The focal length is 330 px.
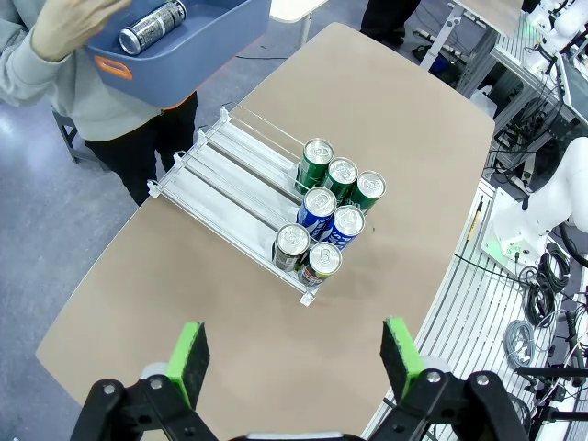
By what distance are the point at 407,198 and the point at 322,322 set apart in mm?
331

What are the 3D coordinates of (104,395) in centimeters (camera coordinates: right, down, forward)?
(-6.0, 5.4, 8.1)

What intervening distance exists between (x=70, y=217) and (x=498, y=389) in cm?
182.0

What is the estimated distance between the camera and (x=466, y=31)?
8.552 ft

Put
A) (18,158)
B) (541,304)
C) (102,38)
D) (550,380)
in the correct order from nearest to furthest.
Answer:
(102,38)
(550,380)
(541,304)
(18,158)

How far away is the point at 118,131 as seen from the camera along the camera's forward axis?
0.65m

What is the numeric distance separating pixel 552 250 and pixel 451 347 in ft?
1.81

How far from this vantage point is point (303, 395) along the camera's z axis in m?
0.53

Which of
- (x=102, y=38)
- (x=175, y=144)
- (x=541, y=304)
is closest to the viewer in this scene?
(x=102, y=38)

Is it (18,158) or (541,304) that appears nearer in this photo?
(541,304)

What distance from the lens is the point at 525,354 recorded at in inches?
29.06

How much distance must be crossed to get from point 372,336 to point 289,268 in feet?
0.68

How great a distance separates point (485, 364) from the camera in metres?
0.73

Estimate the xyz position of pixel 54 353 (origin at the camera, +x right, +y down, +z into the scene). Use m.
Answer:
(-0.462, 0.251, 0.478)

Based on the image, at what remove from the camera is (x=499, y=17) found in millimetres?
1214

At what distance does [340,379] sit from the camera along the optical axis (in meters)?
0.55

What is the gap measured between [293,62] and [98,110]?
1.658 feet

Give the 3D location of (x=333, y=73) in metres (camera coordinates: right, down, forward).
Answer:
(0.099, -0.392, 0.811)

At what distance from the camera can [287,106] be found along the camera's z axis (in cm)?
74.8

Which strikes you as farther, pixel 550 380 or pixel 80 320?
pixel 550 380

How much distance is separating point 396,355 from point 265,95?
2.410ft

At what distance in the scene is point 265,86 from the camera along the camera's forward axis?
2.497 ft

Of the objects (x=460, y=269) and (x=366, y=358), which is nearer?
(x=366, y=358)
